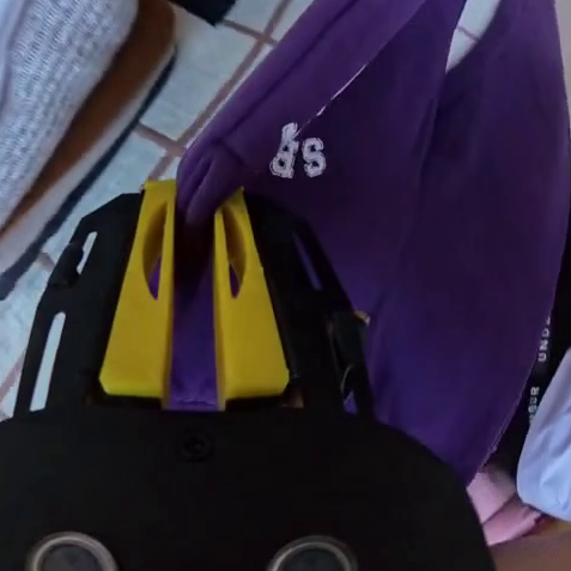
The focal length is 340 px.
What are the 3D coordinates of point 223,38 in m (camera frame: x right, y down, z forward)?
(-0.070, -0.344, 0.382)

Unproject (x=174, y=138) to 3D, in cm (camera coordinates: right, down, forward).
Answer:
(-13.4, -18.1, 37.1)

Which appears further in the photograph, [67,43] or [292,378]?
[67,43]

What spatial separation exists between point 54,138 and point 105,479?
283 millimetres

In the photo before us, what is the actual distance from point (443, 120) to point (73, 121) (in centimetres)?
45.1

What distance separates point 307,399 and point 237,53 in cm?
46.5

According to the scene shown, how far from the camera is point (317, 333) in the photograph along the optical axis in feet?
0.270

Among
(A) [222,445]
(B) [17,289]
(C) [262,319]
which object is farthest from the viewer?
(B) [17,289]

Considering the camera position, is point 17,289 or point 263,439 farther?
point 17,289

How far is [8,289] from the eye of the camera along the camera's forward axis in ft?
1.057

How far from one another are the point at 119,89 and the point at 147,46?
0.062 metres

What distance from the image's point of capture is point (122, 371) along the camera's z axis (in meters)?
0.065

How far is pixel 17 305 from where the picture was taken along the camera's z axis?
1.121 ft

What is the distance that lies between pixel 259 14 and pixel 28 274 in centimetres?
50.2

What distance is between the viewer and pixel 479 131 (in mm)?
398

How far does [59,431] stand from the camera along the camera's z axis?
49 mm

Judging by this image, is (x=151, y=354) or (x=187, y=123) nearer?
(x=151, y=354)

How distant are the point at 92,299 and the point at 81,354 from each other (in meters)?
0.015

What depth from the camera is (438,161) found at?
0.396 metres

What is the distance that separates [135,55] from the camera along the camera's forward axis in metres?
0.271

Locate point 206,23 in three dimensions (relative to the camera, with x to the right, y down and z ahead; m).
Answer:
(-0.095, -0.377, 0.378)

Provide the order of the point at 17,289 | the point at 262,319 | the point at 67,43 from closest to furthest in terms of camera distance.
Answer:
1. the point at 262,319
2. the point at 67,43
3. the point at 17,289

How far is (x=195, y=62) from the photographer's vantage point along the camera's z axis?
37.6cm
